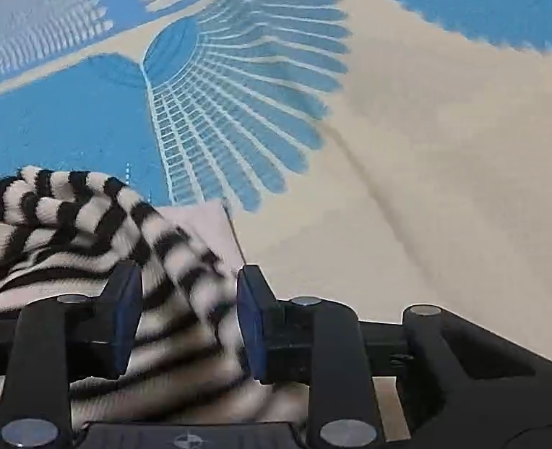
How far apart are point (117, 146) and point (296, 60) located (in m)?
0.11

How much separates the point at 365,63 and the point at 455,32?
0.06 meters

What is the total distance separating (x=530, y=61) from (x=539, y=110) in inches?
1.43

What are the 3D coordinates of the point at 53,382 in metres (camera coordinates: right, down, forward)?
(-0.030, 0.023, 0.068)

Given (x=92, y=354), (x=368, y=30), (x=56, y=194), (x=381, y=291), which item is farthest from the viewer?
(x=368, y=30)

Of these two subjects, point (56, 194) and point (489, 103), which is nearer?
point (56, 194)

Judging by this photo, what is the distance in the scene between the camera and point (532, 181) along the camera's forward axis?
0.801 ft

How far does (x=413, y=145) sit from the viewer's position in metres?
0.26

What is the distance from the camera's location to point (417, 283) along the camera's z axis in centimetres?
22.8

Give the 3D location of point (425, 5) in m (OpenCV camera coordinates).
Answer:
(0.096, -0.131, 0.308)

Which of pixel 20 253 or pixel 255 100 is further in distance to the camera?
pixel 255 100

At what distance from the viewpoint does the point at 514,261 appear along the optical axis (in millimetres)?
227

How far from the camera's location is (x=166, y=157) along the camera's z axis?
0.27 meters

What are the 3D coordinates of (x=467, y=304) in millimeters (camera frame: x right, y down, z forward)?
(82, 35, 221)

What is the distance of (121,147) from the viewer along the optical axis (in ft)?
0.92

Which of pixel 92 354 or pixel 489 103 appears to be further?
pixel 489 103

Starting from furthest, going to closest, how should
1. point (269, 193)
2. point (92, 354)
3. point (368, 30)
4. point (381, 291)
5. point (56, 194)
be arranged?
point (368, 30), point (269, 193), point (381, 291), point (56, 194), point (92, 354)

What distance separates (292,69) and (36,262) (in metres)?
0.18

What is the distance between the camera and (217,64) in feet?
0.98

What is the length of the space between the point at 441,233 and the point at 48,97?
239 millimetres

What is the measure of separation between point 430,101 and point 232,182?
0.11 metres

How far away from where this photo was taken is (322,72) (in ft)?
0.94

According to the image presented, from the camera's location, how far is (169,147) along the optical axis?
27.6 cm
